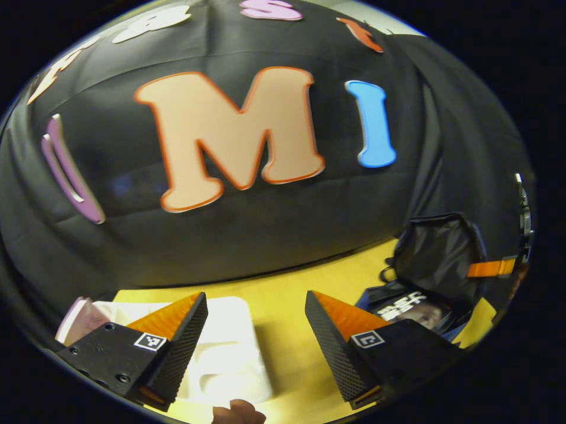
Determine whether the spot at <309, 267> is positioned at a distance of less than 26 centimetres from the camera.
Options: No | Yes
No
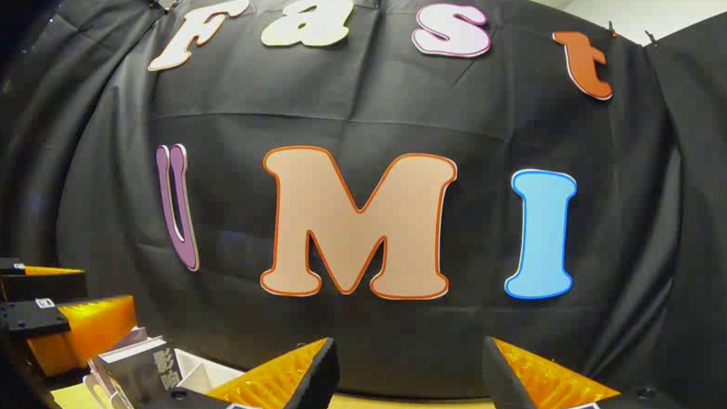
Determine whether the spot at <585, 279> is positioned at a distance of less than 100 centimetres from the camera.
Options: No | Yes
Yes
